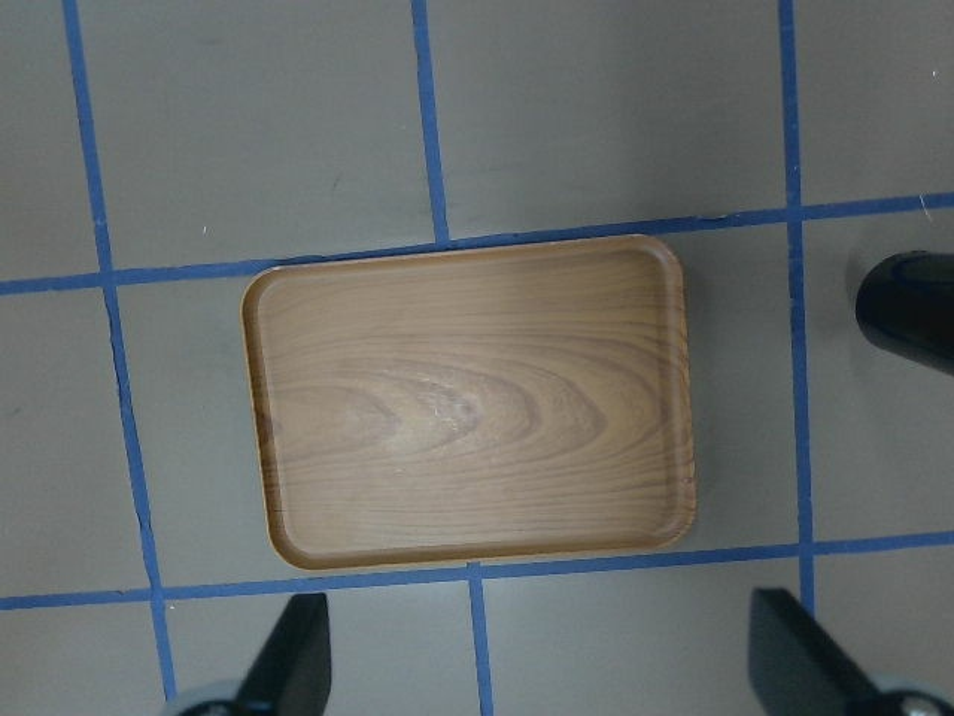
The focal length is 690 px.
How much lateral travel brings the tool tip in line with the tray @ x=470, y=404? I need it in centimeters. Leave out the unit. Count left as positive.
2.3

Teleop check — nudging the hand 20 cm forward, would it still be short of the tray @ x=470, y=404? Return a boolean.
True

